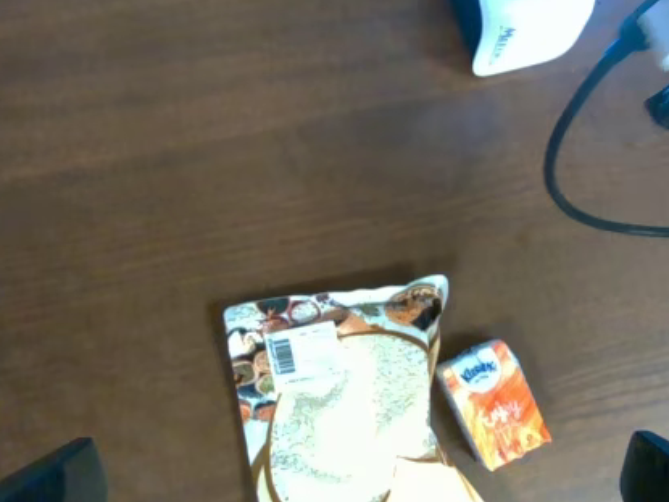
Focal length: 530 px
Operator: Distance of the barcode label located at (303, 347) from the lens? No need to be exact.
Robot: From where the picture was taken, the barcode label located at (303, 347) is about 36 cm away.
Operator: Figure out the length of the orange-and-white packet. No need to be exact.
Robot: In the real world, the longest dimension of the orange-and-white packet is about 8 cm.
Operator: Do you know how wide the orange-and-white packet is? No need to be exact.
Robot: The real-world width of the orange-and-white packet is close to 5 cm.
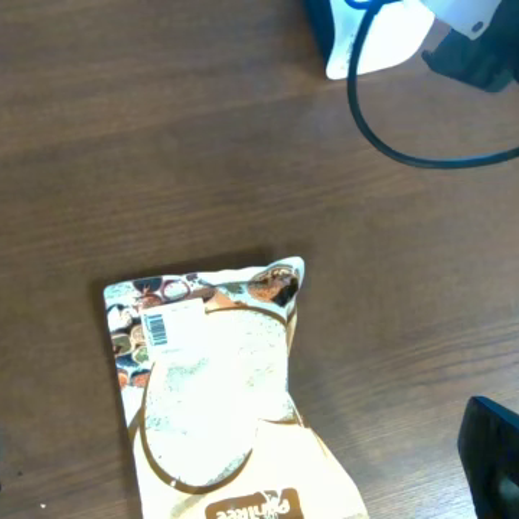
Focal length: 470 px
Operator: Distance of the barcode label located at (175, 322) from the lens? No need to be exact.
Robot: From where the picture was taken, the barcode label located at (175, 322) is about 36 cm away.
